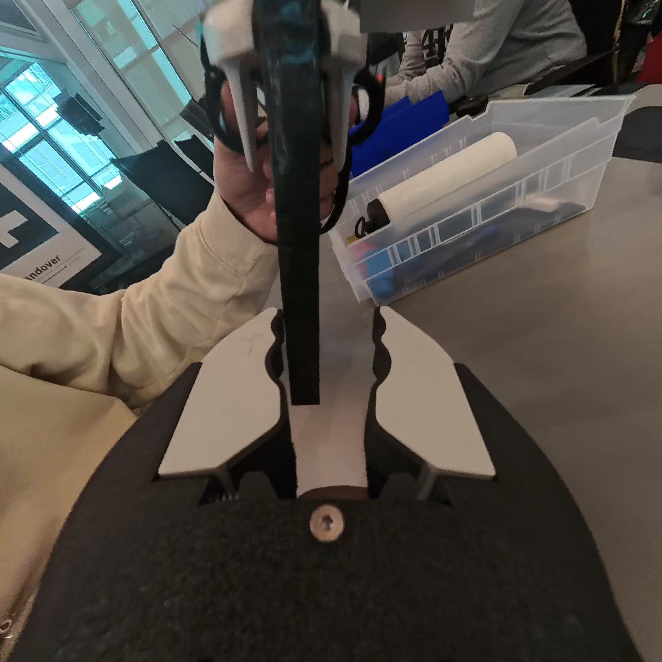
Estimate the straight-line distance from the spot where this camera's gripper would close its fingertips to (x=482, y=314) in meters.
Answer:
0.209

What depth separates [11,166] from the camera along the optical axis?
473mm

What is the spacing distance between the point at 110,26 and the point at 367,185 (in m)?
5.494

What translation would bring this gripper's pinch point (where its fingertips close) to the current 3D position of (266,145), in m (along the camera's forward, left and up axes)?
(0.027, 0.039, 0.104)

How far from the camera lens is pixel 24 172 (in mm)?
484

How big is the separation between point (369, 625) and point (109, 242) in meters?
0.761

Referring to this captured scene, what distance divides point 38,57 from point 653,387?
17.562ft

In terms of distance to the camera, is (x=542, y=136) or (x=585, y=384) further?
(x=542, y=136)

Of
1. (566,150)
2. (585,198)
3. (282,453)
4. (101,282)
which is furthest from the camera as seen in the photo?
(101,282)

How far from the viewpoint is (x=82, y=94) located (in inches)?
140.29

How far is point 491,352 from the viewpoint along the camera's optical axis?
0.250 m

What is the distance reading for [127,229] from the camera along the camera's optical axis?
12.815 feet

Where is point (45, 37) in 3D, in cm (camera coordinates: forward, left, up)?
(321.1, 329.8, 339.0)

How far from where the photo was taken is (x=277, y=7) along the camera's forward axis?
0.078 metres

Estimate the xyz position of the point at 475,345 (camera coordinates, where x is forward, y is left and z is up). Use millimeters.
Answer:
(262, -136, -14)

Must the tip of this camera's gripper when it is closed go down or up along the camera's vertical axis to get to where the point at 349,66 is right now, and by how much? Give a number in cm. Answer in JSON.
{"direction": "up", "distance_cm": 10.2}

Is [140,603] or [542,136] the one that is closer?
[140,603]

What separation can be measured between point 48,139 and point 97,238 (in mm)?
4810

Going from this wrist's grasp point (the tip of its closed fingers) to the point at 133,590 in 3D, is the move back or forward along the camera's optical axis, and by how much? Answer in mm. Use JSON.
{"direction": "back", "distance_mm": 102}

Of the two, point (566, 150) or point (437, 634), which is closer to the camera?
point (437, 634)

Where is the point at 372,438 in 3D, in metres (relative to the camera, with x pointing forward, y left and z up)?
(0.074, -0.011, -0.029)

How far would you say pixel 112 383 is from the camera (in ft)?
1.250

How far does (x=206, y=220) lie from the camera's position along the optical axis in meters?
0.280

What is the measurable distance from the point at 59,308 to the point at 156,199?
861 millimetres

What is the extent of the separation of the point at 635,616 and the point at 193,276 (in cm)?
40.2

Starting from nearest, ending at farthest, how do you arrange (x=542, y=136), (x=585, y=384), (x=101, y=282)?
(x=585, y=384), (x=542, y=136), (x=101, y=282)

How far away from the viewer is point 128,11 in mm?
3448
